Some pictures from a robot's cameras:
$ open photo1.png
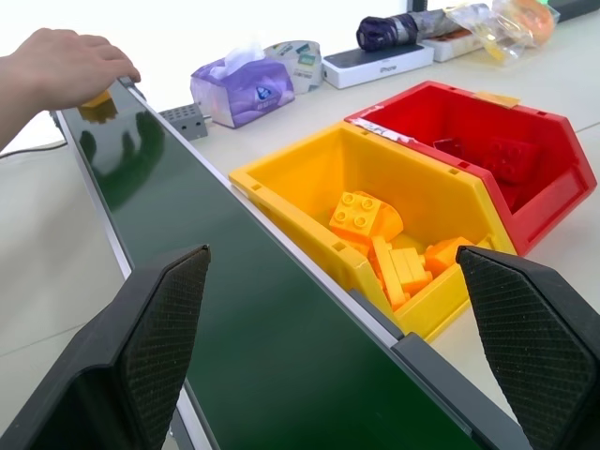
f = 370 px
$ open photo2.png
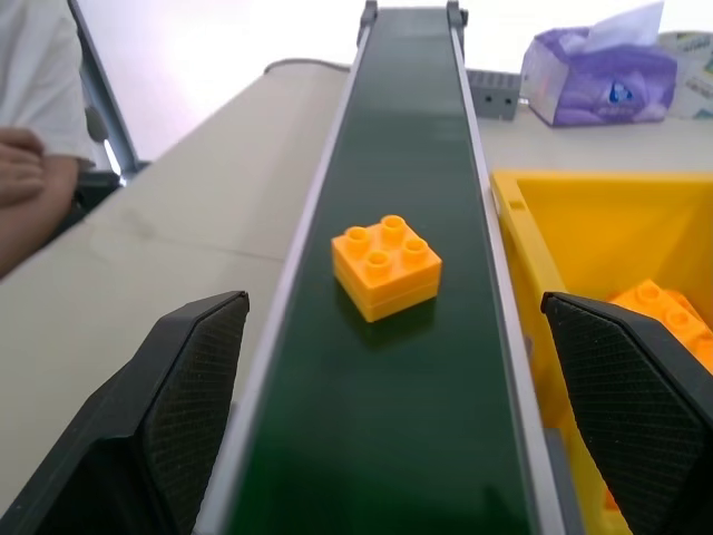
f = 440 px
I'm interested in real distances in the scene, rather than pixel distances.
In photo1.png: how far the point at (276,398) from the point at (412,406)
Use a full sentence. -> Between the point at (276,398) and the point at (412,406), the distance is 2 in.
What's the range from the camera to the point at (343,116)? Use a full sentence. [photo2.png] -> Relative to the camera, the point at (343,116) sits at a depth of 12 in.
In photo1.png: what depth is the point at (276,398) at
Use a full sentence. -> Looking through the camera, the point at (276,398) is about 6 in away.
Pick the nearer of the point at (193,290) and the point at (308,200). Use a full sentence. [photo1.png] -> Comparing the point at (193,290) with the point at (308,200), the nearer to the camera is the point at (193,290).
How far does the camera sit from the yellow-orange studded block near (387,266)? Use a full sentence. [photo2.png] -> The distance from the camera to the yellow-orange studded block near (387,266) is 6 in.
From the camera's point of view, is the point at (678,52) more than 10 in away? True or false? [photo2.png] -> true
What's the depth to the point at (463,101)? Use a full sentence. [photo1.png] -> From the lens, the point at (463,101) is about 14 in away.
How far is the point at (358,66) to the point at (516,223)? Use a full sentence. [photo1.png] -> distance from the point at (358,66) to the point at (516,223) is roughly 17 in
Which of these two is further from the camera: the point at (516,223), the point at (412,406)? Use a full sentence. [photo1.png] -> Ranking the point at (516,223) and the point at (412,406) by depth, the farther comes out as the point at (516,223).
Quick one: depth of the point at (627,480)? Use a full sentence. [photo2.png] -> Relative to the camera, the point at (627,480) sits at a depth of 3 in.
